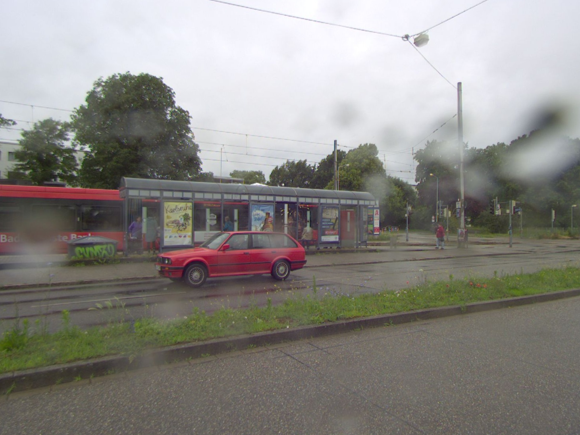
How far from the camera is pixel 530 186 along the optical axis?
2533 inches

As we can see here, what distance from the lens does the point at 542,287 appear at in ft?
25.5

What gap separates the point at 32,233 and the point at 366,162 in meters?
61.2

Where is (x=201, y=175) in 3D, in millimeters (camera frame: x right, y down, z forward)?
(-11324, -5209, 49989)

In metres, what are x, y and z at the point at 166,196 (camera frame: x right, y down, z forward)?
(-5.05, -0.84, 15.95)

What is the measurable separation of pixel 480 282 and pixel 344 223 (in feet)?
43.0

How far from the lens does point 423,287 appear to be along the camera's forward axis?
7370 millimetres

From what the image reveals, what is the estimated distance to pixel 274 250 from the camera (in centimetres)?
1130

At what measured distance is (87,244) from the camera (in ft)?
46.6

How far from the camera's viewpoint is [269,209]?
60.4 ft

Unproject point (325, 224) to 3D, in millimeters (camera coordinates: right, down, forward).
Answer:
(1827, 354, 20121)

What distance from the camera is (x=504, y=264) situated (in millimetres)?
9478

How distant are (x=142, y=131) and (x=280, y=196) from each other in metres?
30.7

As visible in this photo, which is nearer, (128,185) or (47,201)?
(128,185)

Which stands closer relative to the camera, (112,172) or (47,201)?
(47,201)

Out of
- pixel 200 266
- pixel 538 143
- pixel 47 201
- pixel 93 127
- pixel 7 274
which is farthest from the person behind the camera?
pixel 538 143

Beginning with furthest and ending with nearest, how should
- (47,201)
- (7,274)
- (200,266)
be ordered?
1. (47,201)
2. (7,274)
3. (200,266)

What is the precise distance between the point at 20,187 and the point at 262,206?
11.1 meters

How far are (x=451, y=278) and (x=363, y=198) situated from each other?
13.5 m

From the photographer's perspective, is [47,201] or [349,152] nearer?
[47,201]

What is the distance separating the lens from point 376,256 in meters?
17.7

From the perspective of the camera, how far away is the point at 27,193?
18.1 m

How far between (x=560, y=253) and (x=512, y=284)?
5641mm
